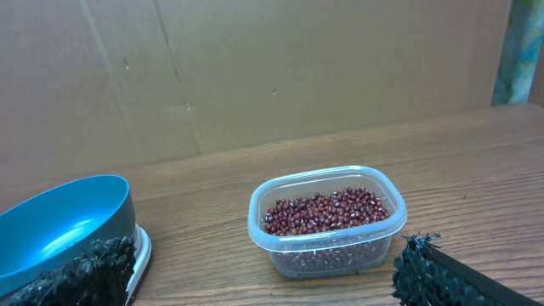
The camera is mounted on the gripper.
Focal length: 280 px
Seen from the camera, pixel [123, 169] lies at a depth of 26in.
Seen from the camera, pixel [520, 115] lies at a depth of 22in.
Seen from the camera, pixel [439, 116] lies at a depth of 24in.
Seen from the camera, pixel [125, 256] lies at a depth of 4in.
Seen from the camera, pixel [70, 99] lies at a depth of 24in.
